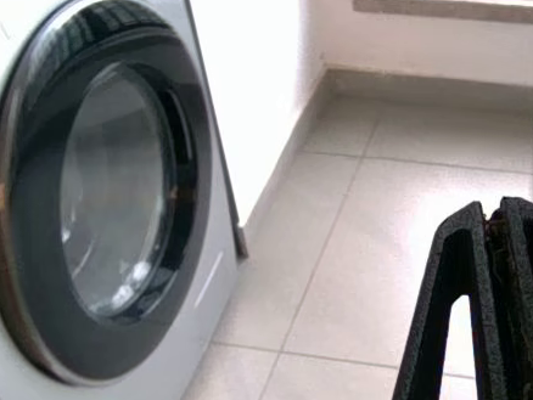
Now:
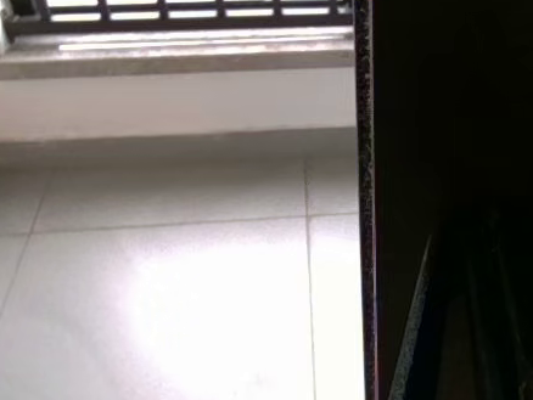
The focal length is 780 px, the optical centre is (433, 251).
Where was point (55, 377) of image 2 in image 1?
[378, 293]
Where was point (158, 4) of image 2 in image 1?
out of view
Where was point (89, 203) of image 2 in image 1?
[417, 138]
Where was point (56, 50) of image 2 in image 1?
out of view
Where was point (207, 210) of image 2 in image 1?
[526, 162]
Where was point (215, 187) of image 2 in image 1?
out of view
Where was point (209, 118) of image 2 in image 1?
out of view
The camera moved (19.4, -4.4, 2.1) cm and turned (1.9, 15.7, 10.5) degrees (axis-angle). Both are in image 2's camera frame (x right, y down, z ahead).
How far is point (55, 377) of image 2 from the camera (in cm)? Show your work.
In image 1: (378, 293)
Lens distortion: small
Without the rotation = (378, 293) rotated by (-1.9, -15.7, -10.5) degrees = (166, 353)
Shift in x = 166 - 55 = 111 px
Pixels from centre = 166 - 433 = -267 px
Depth = (focal length * move right - pixels from centre * move ahead) / shift = (780 * 19.4 - (-267) * 2.1) / 111 = (15132 - (-560.7)) / 111 = 15692.7 / 111 = 141.4 cm
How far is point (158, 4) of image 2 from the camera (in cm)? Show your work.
In image 1: out of view, so can't triangulate
Depth by eye ≈ 175.7 cm
